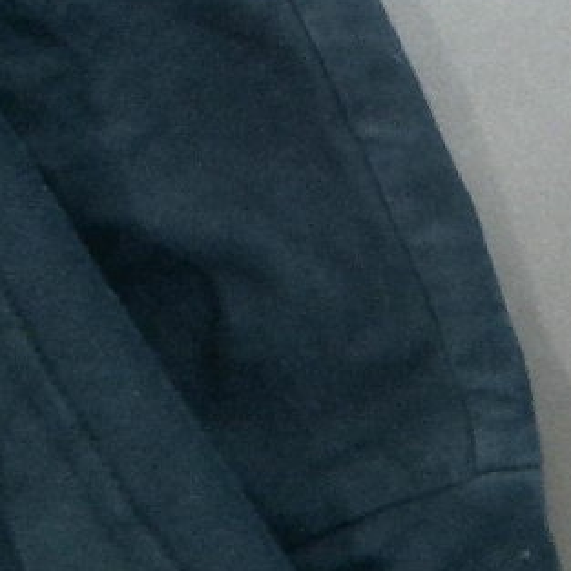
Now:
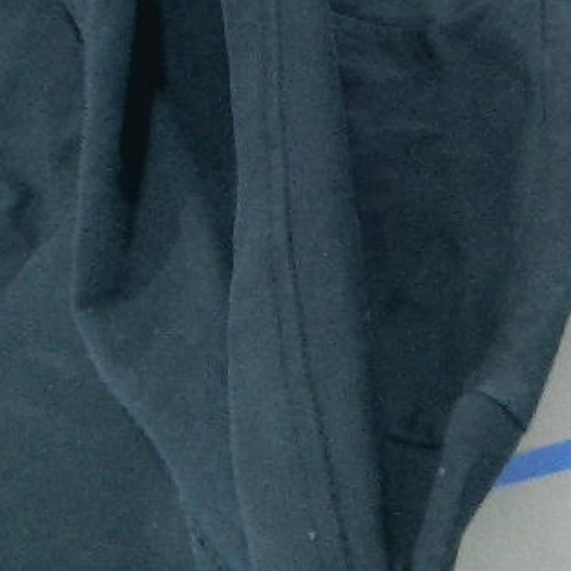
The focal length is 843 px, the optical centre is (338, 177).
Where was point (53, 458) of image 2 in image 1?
out of view
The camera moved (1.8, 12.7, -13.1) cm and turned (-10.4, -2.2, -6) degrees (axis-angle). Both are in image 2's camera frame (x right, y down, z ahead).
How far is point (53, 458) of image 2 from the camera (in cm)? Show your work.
In image 1: out of view, so can't triangulate
Estimated depth: about 27.8 cm
